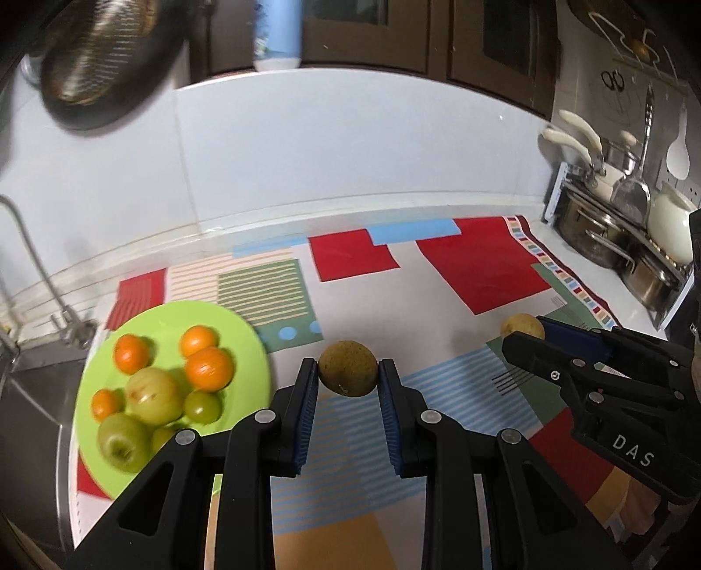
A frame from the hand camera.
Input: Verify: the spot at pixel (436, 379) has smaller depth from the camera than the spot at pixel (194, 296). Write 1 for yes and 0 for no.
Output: 1
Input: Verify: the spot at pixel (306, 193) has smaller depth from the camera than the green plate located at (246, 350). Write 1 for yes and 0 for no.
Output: 0
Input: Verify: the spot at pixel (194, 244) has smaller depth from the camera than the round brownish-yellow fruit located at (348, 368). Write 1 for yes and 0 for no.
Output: 0
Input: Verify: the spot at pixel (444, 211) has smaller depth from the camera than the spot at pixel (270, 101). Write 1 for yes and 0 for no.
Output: 0
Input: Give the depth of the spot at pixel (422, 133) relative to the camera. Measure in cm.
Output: The depth is 33.4 centimeters.
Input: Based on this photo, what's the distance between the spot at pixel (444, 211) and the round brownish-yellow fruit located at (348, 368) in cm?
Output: Looks like 38.9 centimeters.
